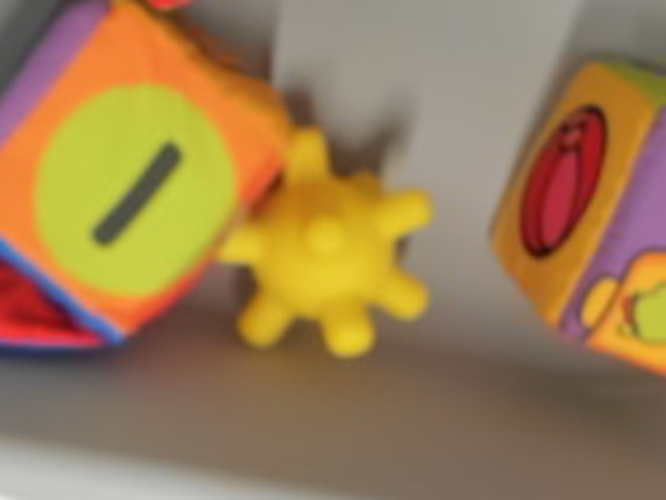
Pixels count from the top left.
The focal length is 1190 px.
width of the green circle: 57 millimeters.
